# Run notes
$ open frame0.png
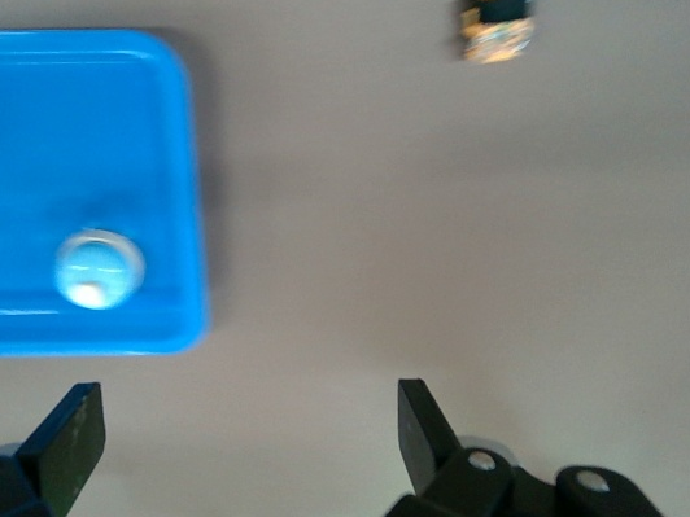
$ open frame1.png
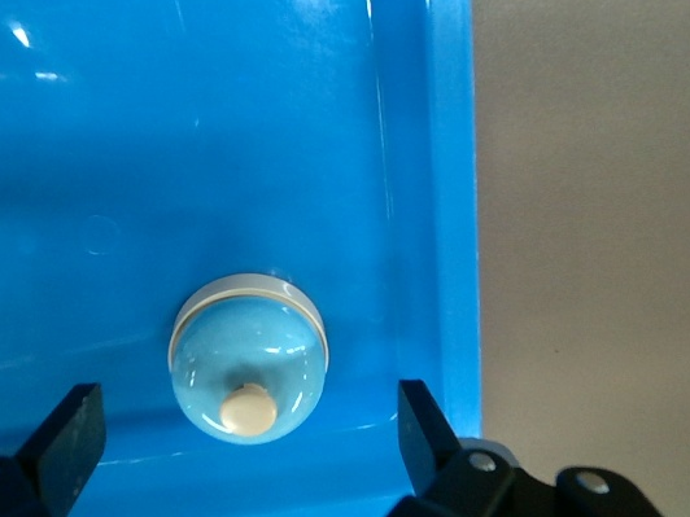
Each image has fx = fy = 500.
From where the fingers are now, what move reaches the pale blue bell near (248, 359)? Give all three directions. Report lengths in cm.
left: 0.1 centimetres, then up: 0.6 centimetres, then forward: 1.1 centimetres
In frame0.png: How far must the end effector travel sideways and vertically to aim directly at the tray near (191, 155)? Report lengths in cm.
left: 5.6 centimetres, then up: 7.4 centimetres
